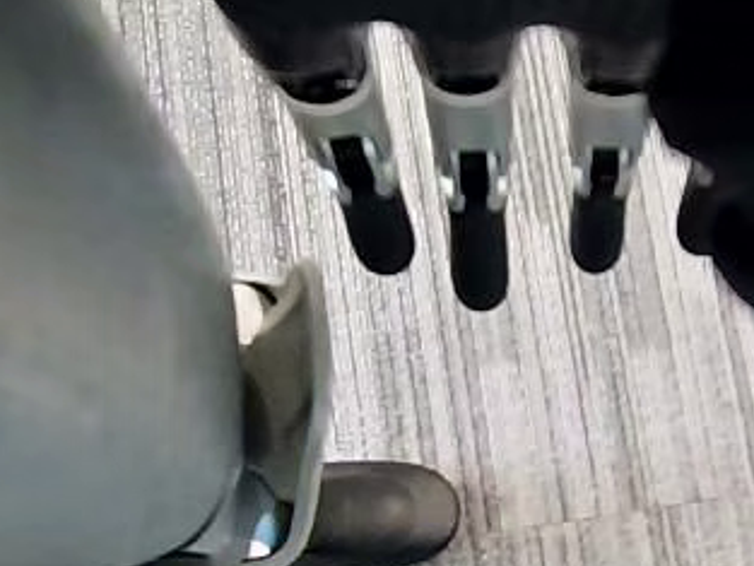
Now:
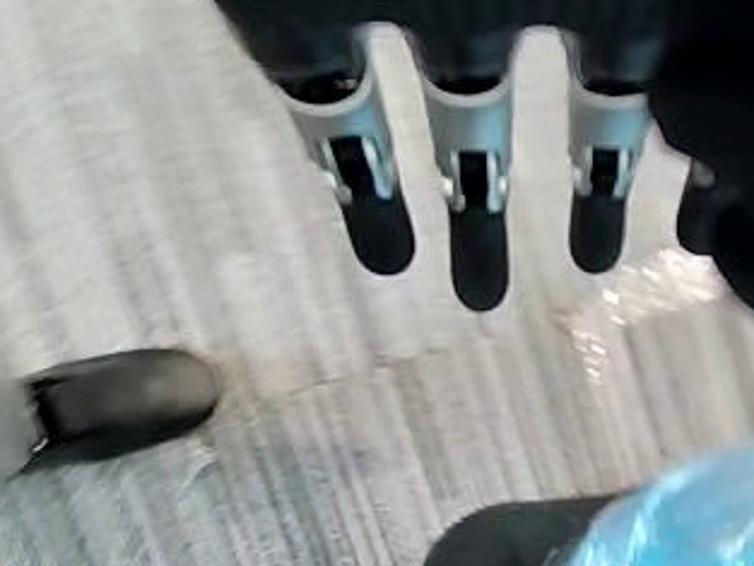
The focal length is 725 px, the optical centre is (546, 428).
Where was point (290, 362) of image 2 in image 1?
[538, 491]
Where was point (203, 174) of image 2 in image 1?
hidden
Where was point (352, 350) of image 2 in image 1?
[608, 486]
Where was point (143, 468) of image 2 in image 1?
out of view
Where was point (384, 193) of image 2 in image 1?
on the gripper
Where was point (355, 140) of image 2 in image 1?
on the gripper
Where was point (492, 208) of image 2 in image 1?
on the gripper
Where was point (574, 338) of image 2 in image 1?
out of view
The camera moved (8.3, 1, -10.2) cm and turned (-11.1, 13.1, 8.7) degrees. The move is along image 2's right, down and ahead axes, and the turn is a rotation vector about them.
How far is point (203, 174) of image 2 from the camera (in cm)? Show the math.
In image 1: hidden, so can't triangulate
Depth ≈ 53.2 cm
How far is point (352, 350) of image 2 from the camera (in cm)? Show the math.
In image 1: (608, 486)
Lens distortion: small
With the camera's turn undone = (608, 486) rotated by (11.1, -13.1, -8.7) degrees = (439, 347)
Disparity in x = 439 - 352 = 87 px
Pixels from centre = 439 - 546 = -107 px
Depth = (focal length · move right - pixels from centre · move ahead) / disparity = (725 · 8.3 - (-107) · (-10.2)) / 87 = (6017.5 - 1091.4) / 87 = 4926.1 / 87 = 56.6 cm
